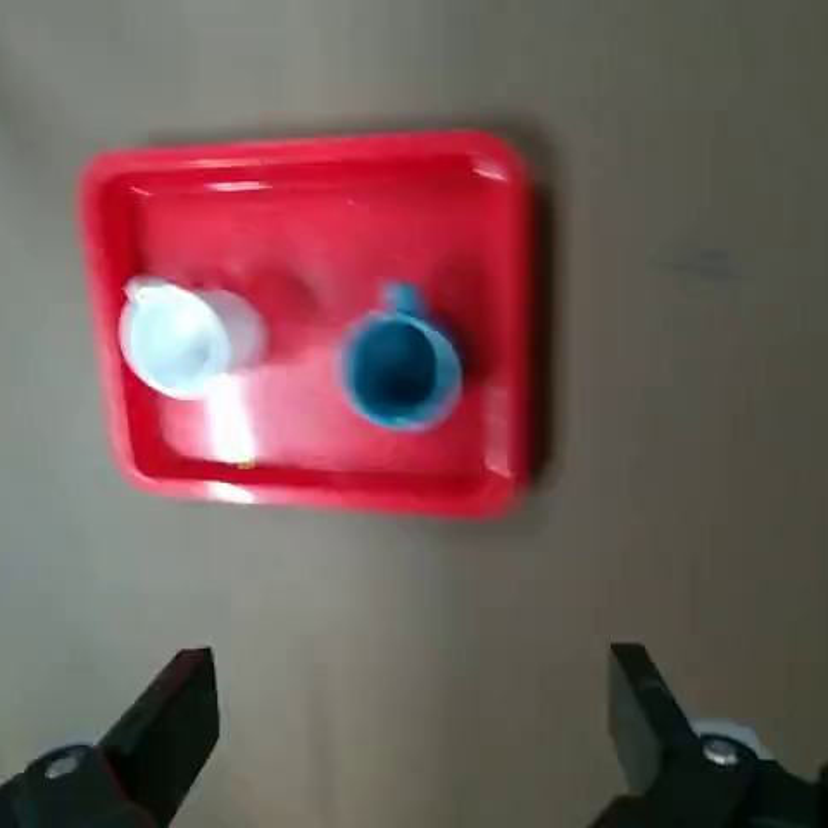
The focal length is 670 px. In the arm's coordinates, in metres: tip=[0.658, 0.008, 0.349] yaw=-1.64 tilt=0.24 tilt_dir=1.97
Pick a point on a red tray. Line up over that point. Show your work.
Red tray: pixel (297, 225)
Going straight down, the gripper lands at: (546, 388)
Error right in the picture ≈ -0.185 m
Error up in the picture ≈ 0.118 m
Picture right, in the arm's axes = (cos(yaw), sin(yaw)) = (cos(-1.64), sin(-1.64)) = (-0.069, -0.998)
Picture up, in the arm's axes = (-sin(yaw), cos(yaw)) = (0.998, -0.069)
Move = error right · picture right + error up · picture up = -0.185 · (-0.069, -0.998) + 0.118 · (0.998, -0.069) = (0.131, 0.176) m
Goal = tip + move = (0.658, 0.008) + (0.131, 0.176) = (0.789, 0.184) m
Distance to move = √(0.131² + 0.176²) = 0.219 m
Lined up already (within 0.02 m)? 0.219 ≥ 0.02, so no
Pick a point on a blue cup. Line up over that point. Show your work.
Blue cup: pixel (404, 371)
Going straight down, the gripper lands at: (546, 388)
Error right in the picture ≈ -0.103 m
Error up in the picture ≈ 0.011 m
Picture right, in the arm's axes = (cos(yaw), sin(yaw)) = (cos(-1.64), sin(-1.64)) = (-0.069, -0.998)
Picture up, in the arm's axes = (-sin(yaw), cos(yaw)) = (0.998, -0.069)
Move = error right · picture right + error up · picture up = -0.103 · (-0.069, -0.998) + 0.011 · (0.998, -0.069) = (0.018, 0.102) m
Goal = tip + move = (0.658, 0.008) + (0.018, 0.102) = (0.676, 0.110) m
Distance to move = √(0.018² + 0.102²) = 0.104 m
Lined up already (within 0.02 m)? 0.104 ≥ 0.02, so no
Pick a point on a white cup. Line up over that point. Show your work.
White cup: pixel (181, 337)
Going straight down, the gripper lands at: (546, 388)
Error right in the picture ≈ -0.258 m
Error up in the picture ≈ 0.038 m
Picture right, in the arm's axes = (cos(yaw), sin(yaw)) = (cos(-1.64), sin(-1.64)) = (-0.069, -0.998)
Picture up, in the arm's axes = (-sin(yaw), cos(yaw)) = (0.998, -0.069)
Move = error right · picture right + error up · picture up = -0.258 · (-0.069, -0.998) + 0.038 · (0.998, -0.069) = (0.056, 0.255) m
Goal = tip + move = (0.658, 0.008) + (0.056, 0.255) = (0.714, 0.263) m
Distance to move = √(0.056² + 0.255²) = 0.261 m
Lined up already (within 0.02 m)? 0.261 ≥ 0.02, so no
